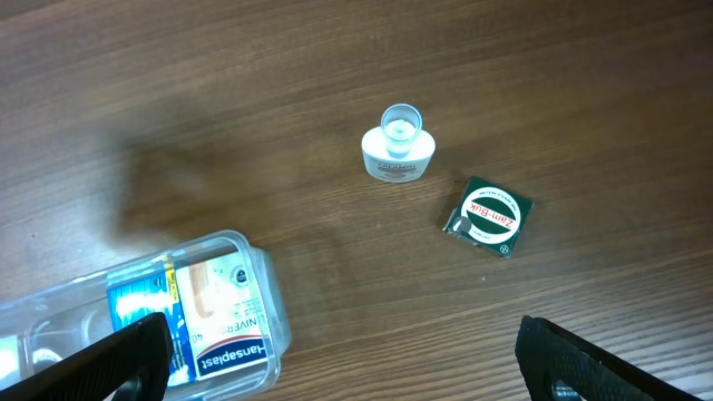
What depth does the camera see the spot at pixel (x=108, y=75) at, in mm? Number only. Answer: 453
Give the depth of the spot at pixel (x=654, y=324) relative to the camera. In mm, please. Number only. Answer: 354
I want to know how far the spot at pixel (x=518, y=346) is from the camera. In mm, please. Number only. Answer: 96
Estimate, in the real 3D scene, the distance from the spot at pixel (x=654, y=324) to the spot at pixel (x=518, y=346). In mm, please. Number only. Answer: 371
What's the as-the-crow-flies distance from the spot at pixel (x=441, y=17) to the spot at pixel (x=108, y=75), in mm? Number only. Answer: 421
